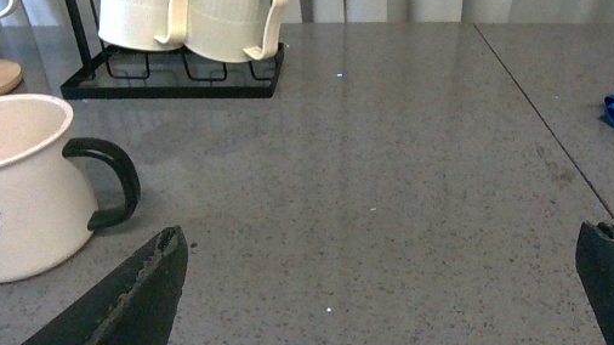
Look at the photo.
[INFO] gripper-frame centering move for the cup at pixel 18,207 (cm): left by 18.1 / down by 10.2
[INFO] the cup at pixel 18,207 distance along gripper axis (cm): 13.2
